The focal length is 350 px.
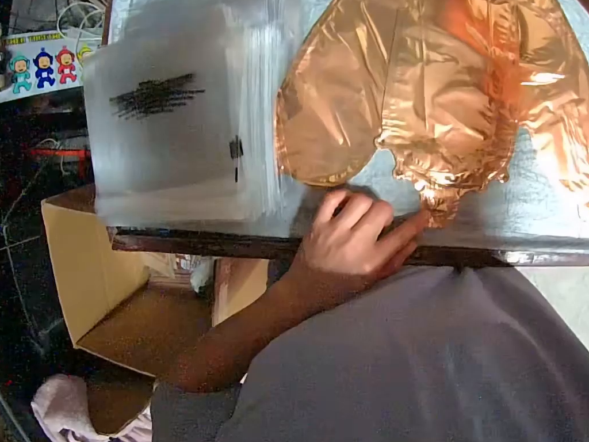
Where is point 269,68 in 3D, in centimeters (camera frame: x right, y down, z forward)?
(-3.0, -15.5, 34.0)

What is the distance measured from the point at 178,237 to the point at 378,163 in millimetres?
246

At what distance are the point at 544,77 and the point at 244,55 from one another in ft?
1.07

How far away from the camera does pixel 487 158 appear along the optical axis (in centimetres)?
32.8

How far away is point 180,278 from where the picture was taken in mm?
1061

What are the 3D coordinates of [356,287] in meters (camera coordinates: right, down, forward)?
(0.057, 0.063, 0.324)

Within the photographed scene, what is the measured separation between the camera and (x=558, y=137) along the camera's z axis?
0.30 m

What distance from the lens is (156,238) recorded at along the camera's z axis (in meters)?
0.42

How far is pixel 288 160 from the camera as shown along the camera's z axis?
0.37 meters

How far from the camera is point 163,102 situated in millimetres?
357

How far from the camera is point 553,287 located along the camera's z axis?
1.11 metres

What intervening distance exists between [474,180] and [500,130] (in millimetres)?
63

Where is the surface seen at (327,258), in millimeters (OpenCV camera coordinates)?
(31, 35, 325)

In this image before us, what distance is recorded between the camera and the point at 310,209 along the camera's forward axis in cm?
37.5

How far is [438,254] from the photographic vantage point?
354mm

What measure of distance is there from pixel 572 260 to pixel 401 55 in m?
0.31

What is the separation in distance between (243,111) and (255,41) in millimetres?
75
